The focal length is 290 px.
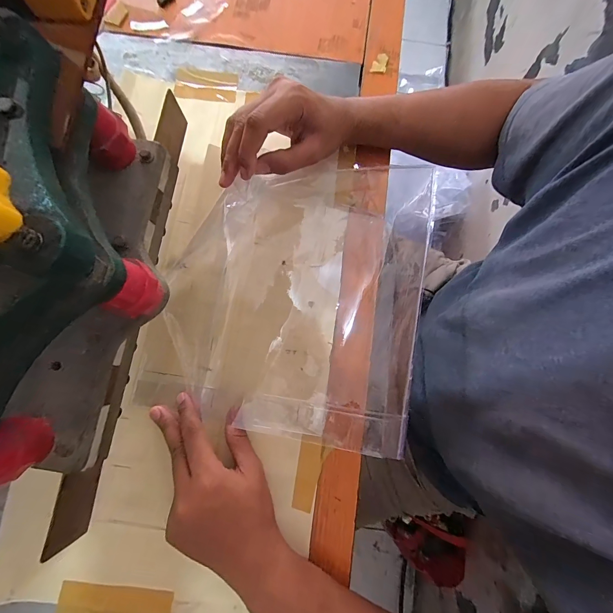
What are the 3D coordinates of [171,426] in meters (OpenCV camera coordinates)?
(-0.138, 0.122, 0.300)

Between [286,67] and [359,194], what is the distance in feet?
0.696

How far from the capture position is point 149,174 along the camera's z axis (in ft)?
0.810

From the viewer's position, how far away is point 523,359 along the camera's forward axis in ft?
0.821

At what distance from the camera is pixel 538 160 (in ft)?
0.986

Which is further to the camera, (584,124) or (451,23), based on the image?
(451,23)

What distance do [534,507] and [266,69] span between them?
1.827 ft

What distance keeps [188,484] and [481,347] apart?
0.999 feet

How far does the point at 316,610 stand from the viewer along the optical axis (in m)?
0.239

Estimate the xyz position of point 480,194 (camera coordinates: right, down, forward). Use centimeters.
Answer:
(54.3, -34.8, 91.8)

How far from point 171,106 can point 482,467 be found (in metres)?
0.490

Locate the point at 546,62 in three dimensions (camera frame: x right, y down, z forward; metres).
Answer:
(0.591, -0.601, 0.725)

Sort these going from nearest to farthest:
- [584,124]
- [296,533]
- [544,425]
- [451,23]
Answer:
[544,425], [584,124], [296,533], [451,23]

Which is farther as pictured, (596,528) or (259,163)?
(259,163)

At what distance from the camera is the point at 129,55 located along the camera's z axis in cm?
40.5

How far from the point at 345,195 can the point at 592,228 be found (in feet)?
0.765

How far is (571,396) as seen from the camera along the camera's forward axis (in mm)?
208

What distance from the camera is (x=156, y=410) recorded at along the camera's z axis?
0.311 metres

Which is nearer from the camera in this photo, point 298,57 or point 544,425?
point 544,425

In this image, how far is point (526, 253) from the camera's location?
0.276m

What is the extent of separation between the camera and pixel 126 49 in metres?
0.406

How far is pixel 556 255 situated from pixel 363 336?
0.183 m

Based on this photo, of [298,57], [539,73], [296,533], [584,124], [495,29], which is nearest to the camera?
[584,124]
